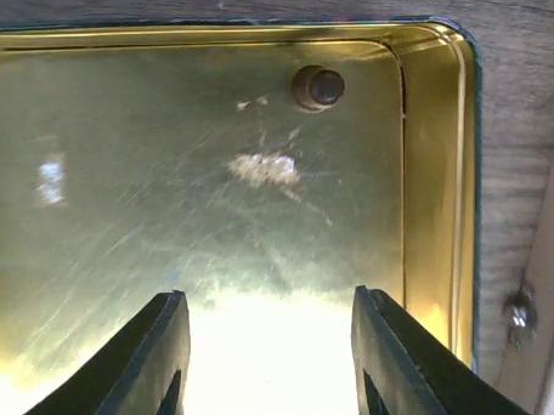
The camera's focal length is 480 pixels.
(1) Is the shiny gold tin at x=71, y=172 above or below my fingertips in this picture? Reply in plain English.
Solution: In the picture, the shiny gold tin at x=71, y=172 is above the fingertips.
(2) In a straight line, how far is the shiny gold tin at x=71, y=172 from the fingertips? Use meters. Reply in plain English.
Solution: About 0.100 meters straight-line.
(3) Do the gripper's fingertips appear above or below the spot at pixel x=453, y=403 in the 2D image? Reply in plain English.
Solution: In the 2D image, the gripper's fingertips are above the spot at pixel x=453, y=403.
